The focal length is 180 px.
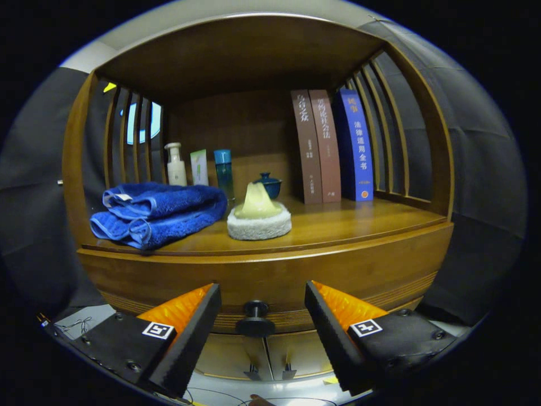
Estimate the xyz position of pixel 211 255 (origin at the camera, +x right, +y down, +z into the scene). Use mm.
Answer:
(-56, 57, 161)

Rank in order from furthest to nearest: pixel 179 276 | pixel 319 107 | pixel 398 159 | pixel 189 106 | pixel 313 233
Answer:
pixel 189 106 → pixel 319 107 → pixel 398 159 → pixel 313 233 → pixel 179 276

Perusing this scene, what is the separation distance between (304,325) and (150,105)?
60.3 centimetres

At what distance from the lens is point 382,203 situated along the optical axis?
29.3 centimetres

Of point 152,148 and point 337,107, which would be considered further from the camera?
point 152,148

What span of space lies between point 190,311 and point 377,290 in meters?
0.18

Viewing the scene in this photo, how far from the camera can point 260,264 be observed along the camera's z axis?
0.485ft

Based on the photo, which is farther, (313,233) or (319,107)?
(319,107)

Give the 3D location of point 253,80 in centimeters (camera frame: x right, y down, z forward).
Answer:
(-3.9, -37.2, 38.1)

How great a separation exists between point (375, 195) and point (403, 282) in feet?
0.82

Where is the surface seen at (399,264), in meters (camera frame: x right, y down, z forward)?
(0.139, 0.073, 0.152)

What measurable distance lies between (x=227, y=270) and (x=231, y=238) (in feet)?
0.17

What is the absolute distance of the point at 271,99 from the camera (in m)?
0.45

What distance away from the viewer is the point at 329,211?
0.919ft

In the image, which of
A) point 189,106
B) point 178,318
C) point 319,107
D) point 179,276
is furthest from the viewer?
point 189,106

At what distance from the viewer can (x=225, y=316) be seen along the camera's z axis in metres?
0.15

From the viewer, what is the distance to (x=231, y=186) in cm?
41.5

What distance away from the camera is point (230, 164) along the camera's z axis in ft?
1.31

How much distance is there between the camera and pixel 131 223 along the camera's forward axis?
168mm

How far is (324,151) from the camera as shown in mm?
328

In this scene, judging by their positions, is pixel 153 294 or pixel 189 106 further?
pixel 189 106

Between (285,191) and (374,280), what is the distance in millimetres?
372

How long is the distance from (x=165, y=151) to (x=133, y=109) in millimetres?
182
